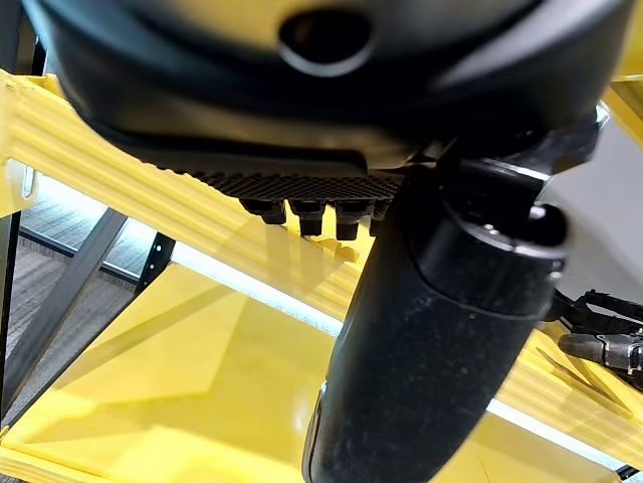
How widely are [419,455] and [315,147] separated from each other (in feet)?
0.262

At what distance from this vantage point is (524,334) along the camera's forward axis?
66mm

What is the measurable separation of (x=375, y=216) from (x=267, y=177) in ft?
0.231

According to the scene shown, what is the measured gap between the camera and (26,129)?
0.144 meters

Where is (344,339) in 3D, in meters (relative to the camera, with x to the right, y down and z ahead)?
(0.003, 0.025, 0.088)

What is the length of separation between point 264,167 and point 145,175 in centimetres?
11.6

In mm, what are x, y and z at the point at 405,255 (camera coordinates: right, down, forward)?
(16, 0, 68)

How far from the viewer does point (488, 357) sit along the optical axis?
67 mm

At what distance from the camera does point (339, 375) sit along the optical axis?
8.6 cm

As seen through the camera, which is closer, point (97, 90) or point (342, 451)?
point (97, 90)

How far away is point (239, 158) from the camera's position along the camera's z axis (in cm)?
6.1

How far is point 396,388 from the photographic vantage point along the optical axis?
0.075m

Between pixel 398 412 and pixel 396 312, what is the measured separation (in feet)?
0.088

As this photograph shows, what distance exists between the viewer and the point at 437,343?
0.226ft

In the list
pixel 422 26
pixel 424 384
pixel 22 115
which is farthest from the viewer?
pixel 22 115

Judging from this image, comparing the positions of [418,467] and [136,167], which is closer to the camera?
[418,467]

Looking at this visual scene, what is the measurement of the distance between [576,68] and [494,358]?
0.058m

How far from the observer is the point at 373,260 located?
8.0 cm

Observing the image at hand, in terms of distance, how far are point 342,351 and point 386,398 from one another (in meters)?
0.017

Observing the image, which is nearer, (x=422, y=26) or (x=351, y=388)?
(x=422, y=26)

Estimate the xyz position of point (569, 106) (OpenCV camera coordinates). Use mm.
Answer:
(42, -26, 53)

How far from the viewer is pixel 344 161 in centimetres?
6.1

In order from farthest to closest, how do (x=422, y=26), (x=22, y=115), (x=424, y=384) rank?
(x=22, y=115), (x=424, y=384), (x=422, y=26)
